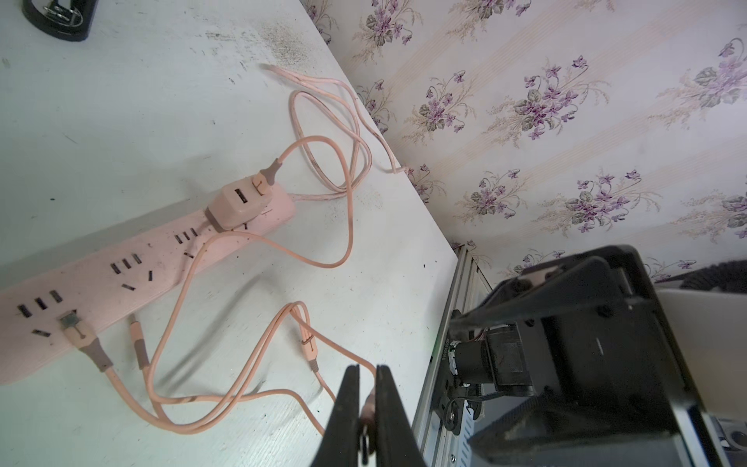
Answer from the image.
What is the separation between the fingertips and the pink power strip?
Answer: about 19.1 cm
